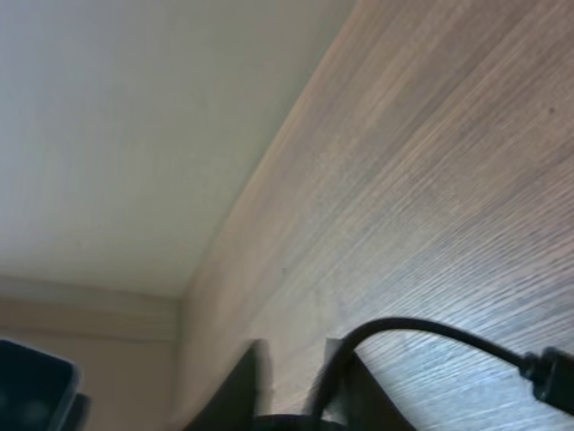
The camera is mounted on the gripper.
the depth at the spot at x=113, y=331, in centimeters? Tell me briefly.
Approximately 87.3 centimeters.
Need depth of the spot at x=499, y=274 from the camera. (Unit: centimeters) Tell me briefly.
Approximately 21.6 centimeters.
which is nearer, the spot at x=126, y=332 or the spot at x=520, y=105
Tell me briefly.
It looks like the spot at x=520, y=105 is nearer.
Need to know if the spot at x=54, y=363 is further from the camera than the spot at x=385, y=115.
No.
